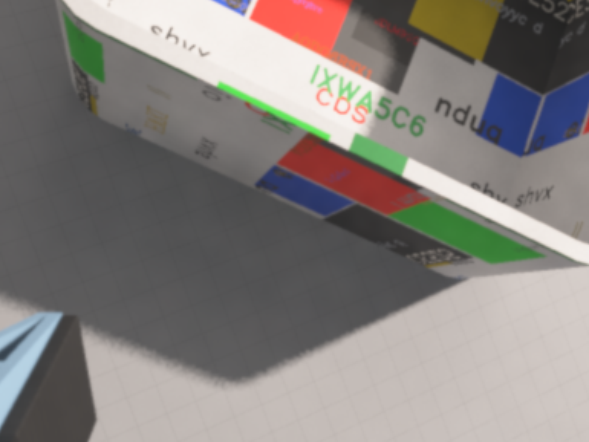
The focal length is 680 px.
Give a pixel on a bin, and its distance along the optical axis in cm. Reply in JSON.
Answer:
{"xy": [404, 48], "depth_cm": 23.5}

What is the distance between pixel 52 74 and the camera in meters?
0.208

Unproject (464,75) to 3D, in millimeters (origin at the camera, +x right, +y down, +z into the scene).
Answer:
(60, -51, 240)

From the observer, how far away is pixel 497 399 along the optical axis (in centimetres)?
23.0

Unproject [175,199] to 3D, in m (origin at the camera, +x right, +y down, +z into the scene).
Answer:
(-0.037, -0.007, 0.212)

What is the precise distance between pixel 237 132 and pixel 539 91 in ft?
0.425

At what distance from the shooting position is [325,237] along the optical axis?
223 mm

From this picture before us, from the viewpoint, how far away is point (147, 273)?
0.207m

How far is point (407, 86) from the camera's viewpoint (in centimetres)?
23.4

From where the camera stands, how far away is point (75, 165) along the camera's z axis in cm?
20.6

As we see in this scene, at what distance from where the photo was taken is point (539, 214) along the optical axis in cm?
21.3

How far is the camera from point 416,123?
0.764ft
